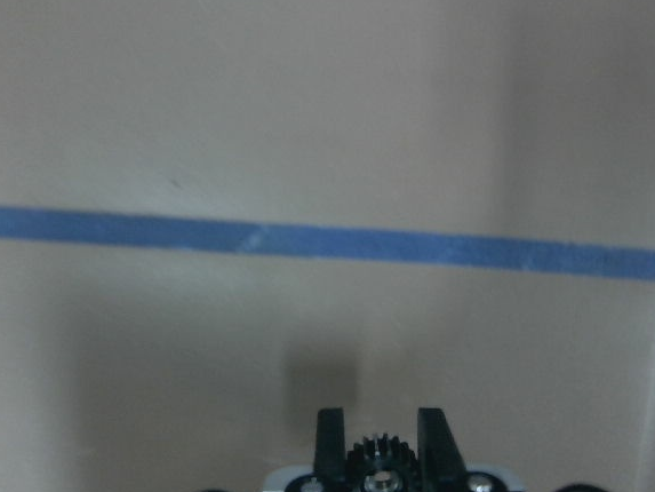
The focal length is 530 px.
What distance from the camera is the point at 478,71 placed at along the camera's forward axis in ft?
0.525

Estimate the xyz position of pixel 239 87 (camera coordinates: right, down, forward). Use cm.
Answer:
(-2.7, -4.8, 16.1)

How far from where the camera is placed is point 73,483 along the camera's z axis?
6.98 inches

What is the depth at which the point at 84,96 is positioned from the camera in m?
0.162

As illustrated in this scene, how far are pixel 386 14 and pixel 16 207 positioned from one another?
12.8cm

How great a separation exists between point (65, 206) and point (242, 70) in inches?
2.72

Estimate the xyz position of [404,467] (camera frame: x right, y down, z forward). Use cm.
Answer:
(1.9, 5.4, 12.9)

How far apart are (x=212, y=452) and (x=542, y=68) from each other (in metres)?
0.161

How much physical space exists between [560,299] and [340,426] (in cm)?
8.3

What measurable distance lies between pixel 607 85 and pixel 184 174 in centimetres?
13.2

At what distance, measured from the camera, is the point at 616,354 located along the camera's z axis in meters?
0.171

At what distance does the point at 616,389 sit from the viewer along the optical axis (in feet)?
0.564

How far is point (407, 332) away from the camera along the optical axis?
17.0cm

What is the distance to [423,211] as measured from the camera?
0.542 ft

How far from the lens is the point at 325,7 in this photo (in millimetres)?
158

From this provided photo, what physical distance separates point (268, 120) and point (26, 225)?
0.082 m

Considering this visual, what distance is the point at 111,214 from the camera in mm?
166

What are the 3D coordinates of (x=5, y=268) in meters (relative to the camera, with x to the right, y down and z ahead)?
(-0.101, 0.007, 0.168)
